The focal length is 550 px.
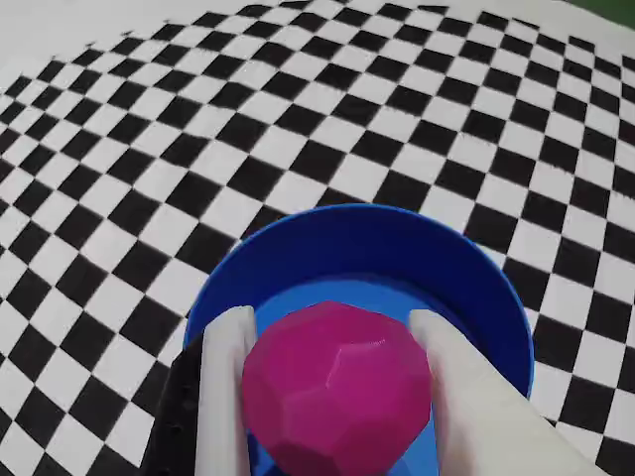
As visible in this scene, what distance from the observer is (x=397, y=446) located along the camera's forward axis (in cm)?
8.6

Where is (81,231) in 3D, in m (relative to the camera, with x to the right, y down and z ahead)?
(-0.121, -0.001, 0.211)

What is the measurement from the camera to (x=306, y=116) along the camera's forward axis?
0.255m

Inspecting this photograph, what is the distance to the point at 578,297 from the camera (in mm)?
201

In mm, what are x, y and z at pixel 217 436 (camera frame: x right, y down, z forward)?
(-22, 33, 80)

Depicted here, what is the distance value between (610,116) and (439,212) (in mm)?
130

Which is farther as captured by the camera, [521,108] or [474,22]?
[474,22]

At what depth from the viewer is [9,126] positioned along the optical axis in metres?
0.254

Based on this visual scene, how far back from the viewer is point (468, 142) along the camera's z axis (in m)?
0.249

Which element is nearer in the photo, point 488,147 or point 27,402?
point 27,402

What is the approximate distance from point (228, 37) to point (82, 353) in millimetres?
200

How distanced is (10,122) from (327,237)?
0.726 feet

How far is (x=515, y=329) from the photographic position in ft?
0.518

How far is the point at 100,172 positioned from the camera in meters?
0.232

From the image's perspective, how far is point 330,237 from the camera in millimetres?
186

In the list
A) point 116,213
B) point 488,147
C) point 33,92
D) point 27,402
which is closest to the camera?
point 27,402

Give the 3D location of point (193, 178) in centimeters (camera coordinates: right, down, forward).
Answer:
(-7.2, -2.5, 23.1)

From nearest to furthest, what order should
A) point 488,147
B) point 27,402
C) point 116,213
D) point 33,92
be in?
point 27,402 < point 116,213 < point 488,147 < point 33,92

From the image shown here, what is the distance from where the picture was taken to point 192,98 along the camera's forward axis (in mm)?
261

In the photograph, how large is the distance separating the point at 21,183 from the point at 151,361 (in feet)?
0.426

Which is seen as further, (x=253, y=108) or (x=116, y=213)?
(x=253, y=108)

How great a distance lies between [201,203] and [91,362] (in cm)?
8.4

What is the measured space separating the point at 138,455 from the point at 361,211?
115 mm
